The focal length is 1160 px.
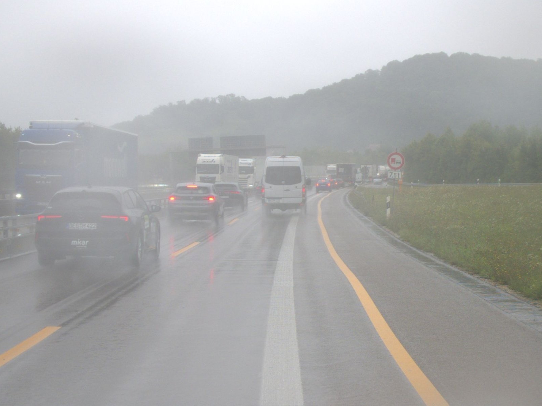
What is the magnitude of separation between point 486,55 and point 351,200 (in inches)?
319

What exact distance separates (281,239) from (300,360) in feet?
133

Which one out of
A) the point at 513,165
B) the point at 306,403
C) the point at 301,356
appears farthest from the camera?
the point at 513,165

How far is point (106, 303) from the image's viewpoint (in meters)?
19.0

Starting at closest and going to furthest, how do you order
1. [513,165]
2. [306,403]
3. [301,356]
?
[306,403] < [301,356] < [513,165]

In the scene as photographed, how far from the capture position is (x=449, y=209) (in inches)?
1875

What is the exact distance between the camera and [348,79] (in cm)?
4789

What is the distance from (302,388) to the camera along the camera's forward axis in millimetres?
8532

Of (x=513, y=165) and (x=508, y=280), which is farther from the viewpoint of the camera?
(x=513, y=165)

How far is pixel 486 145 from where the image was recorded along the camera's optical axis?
4735 centimetres

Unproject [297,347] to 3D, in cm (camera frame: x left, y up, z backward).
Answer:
(-25, -134, -1078)

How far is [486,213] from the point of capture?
4733 cm

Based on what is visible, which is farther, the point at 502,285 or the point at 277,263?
the point at 277,263

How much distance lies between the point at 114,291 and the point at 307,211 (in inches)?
1168

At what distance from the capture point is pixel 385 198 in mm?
48054

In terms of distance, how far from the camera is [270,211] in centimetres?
4851

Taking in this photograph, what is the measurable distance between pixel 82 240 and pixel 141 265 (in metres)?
1.14

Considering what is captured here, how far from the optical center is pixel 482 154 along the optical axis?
155 ft

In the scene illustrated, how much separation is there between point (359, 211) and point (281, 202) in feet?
12.9

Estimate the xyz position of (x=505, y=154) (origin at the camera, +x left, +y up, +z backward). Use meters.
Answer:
(-9.50, 1.96, -46.84)

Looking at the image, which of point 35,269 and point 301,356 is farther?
point 35,269

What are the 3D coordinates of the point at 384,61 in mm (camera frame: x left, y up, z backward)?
(-4699, 5800, -47718)

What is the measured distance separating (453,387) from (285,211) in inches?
1562
